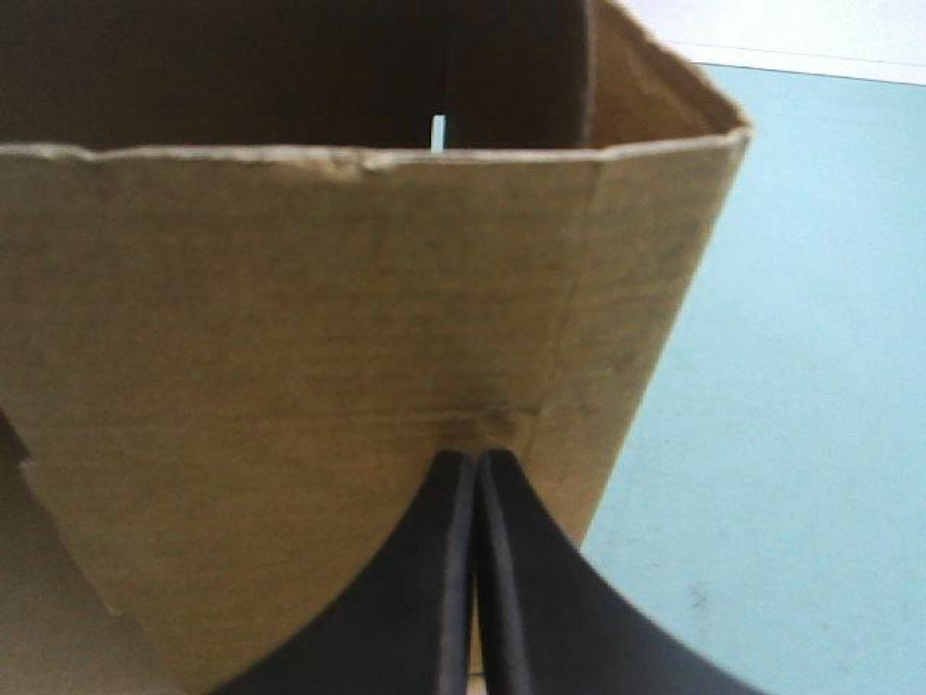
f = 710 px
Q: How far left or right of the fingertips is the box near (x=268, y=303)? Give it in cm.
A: 2.5 cm left
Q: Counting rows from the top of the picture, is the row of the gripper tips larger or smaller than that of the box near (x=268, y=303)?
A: larger
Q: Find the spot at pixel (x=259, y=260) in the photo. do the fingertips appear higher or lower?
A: lower
